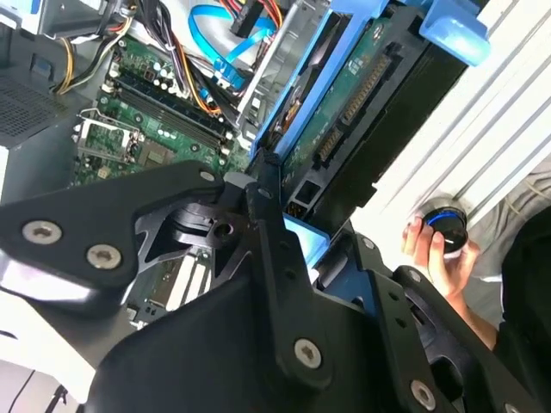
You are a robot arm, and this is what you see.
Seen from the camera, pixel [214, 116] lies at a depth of 15.5 inches.
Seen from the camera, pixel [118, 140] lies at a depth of 16.9 inches.
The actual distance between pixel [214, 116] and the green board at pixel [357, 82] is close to 12.1 inches.
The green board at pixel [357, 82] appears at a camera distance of 4.3 inches.
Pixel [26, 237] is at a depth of 2.4 inches.
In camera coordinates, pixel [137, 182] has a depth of 3.5 inches.
